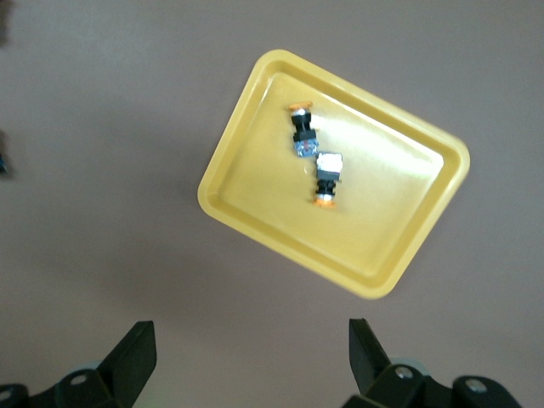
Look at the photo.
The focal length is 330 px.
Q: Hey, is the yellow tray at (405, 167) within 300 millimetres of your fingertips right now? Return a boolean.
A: False
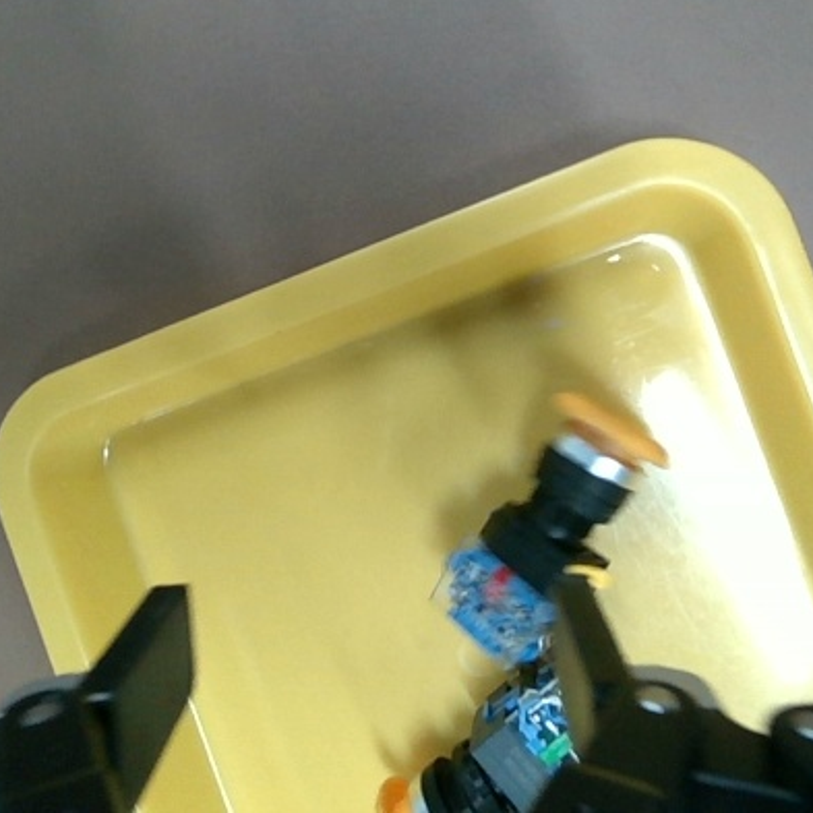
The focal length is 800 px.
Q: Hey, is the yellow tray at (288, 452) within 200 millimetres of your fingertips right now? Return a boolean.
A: True
